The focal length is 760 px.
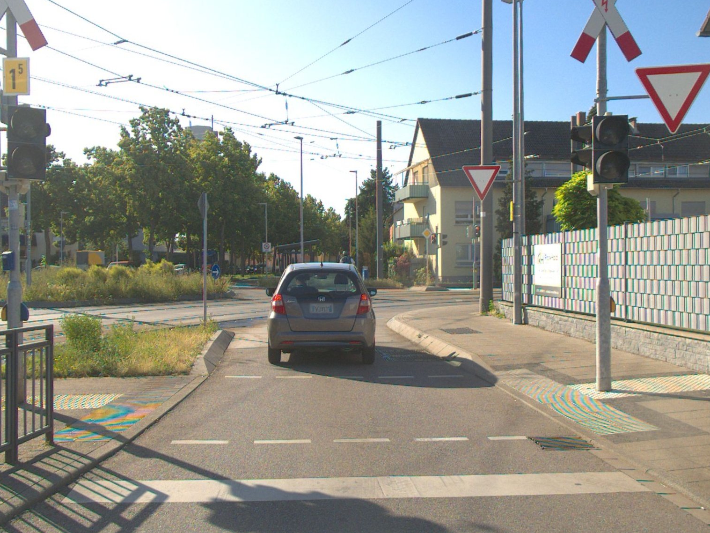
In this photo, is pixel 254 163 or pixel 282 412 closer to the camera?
pixel 282 412

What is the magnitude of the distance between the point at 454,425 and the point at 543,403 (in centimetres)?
152

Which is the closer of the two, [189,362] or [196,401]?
[196,401]

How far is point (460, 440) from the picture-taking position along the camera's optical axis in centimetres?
678

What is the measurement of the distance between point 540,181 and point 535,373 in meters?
44.7

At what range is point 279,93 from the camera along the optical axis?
23.5 metres

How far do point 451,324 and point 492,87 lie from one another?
6.30 meters

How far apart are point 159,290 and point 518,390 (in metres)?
21.0

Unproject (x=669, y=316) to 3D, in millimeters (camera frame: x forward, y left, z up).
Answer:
(10702, -4416, -666)

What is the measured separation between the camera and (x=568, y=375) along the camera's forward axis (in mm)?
9954

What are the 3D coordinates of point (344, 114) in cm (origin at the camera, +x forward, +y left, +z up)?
(2238, 32, 430)

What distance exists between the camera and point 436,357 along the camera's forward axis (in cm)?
1274

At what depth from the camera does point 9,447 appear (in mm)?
5712

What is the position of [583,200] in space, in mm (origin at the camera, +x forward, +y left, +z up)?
(18046, -5433, 1497)

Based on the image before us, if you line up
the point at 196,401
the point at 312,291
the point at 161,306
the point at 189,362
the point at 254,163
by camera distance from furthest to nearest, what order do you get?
the point at 254,163 → the point at 161,306 → the point at 312,291 → the point at 189,362 → the point at 196,401

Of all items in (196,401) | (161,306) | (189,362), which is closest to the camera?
(196,401)

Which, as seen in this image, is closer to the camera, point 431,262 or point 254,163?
point 431,262

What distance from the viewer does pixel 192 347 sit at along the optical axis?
12340 mm

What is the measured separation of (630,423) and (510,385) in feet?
8.18

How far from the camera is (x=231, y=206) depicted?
65.7 meters

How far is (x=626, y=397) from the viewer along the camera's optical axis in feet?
27.5

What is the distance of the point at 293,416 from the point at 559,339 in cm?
697

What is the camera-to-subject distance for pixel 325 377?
10.5 meters
